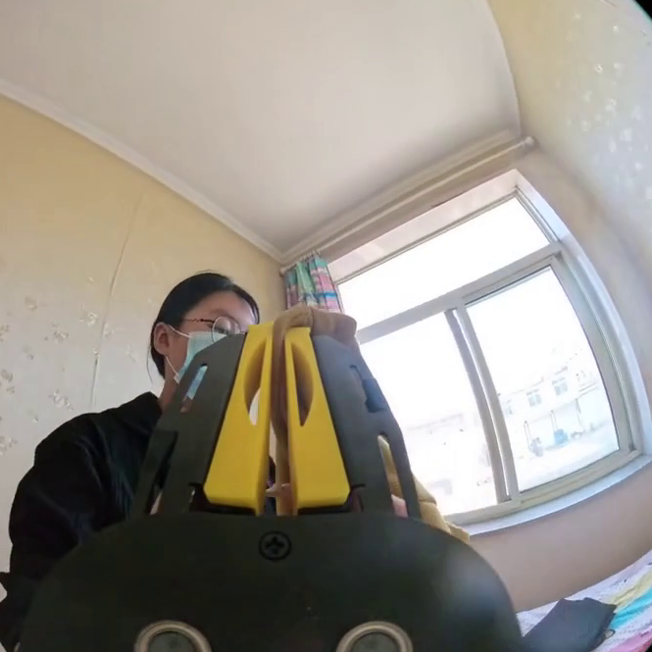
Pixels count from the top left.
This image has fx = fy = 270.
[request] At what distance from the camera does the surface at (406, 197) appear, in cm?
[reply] 186.0 cm, roughly.
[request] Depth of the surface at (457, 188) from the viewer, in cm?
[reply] The surface at (457, 188) sits about 171.2 cm away.
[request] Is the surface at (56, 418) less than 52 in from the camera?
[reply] Yep
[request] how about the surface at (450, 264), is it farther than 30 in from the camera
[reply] Yep
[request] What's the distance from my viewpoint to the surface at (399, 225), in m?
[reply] Around 1.891 m.
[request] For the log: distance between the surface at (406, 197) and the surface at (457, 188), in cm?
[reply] Estimated: 37.7 cm.
